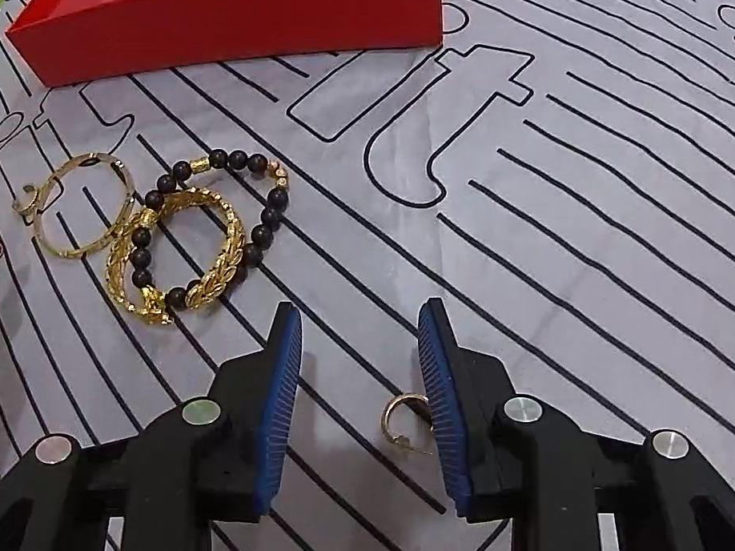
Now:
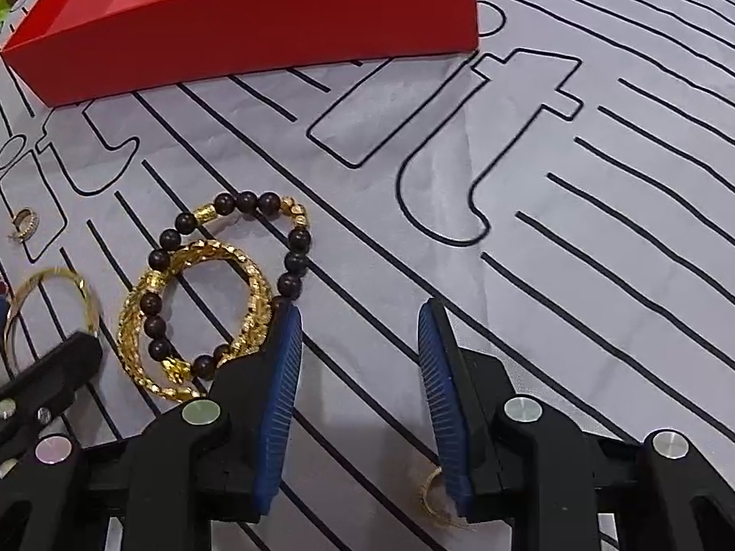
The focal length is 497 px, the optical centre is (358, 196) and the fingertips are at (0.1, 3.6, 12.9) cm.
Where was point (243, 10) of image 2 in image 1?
[232, 4]
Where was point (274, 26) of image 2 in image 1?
[259, 19]
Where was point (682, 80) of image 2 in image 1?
[626, 75]
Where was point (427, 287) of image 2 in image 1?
[390, 242]
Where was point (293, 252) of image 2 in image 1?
[270, 209]
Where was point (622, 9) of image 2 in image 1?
[576, 13]
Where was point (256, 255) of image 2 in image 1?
[236, 206]
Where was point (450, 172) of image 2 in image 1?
[412, 147]
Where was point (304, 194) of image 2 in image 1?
[283, 162]
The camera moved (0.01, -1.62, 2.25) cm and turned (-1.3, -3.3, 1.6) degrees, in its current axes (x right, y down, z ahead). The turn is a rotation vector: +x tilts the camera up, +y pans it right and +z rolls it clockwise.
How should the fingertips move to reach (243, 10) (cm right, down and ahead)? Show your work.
In image 1: (232, 4)
Lens distortion: too large to triangulate
Depth by eye ~ 18.2 cm
Right of the camera ~ -4.5 cm
Down from the camera ~ -7.3 cm
Offset = (right, down, depth) - fingertips = (-4.5, -7.3, 18.2) - (0.1, 3.6, 12.9) = (-4.6, -10.9, 5.3) cm
Would the fingertips close on that exact spot? no
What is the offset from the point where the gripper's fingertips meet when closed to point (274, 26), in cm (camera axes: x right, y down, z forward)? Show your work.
In image 1: (259, 19)
Lens distortion: too large to triangulate
Depth by eye ~ 19.0 cm
Right of the camera ~ -3.4 cm
Down from the camera ~ -6.8 cm
Offset = (right, down, depth) - fingertips = (-3.4, -6.8, 19.0) - (0.1, 3.6, 12.9) = (-3.5, -10.4, 6.1) cm
Would the fingertips close on that exact spot? no
